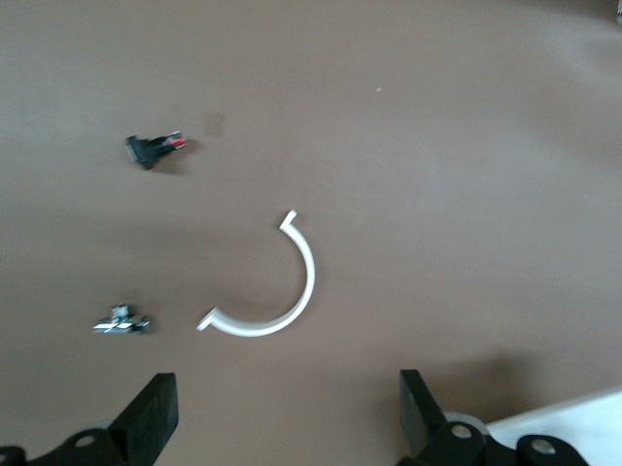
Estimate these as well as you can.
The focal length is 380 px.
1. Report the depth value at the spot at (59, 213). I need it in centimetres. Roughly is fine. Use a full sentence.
In camera coordinates, the spot at (59, 213) has a depth of 48 cm.
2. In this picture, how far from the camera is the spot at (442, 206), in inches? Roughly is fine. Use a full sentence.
The spot at (442, 206) has a depth from the camera of 20 in.
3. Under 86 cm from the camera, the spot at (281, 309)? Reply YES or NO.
YES
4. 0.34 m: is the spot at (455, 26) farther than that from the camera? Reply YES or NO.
YES
